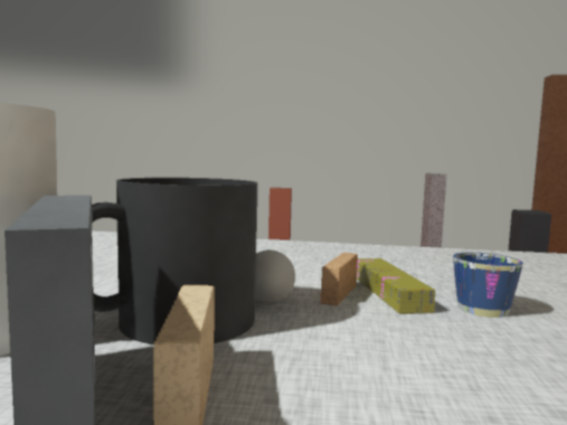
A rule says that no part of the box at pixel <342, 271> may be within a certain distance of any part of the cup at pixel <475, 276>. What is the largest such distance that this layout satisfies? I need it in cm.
8.3 cm
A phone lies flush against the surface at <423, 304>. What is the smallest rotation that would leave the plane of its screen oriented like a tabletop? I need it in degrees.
90 deg
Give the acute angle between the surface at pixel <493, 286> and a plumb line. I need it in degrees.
9 deg
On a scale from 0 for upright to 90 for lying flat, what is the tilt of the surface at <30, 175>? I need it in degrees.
1 deg
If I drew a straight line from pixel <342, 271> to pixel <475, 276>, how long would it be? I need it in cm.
10.1 cm
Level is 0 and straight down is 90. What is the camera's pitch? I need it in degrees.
7 deg
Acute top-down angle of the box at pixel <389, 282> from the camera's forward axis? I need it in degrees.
10 deg
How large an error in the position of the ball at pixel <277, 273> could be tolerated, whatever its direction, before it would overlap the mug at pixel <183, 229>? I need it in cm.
0.4 cm
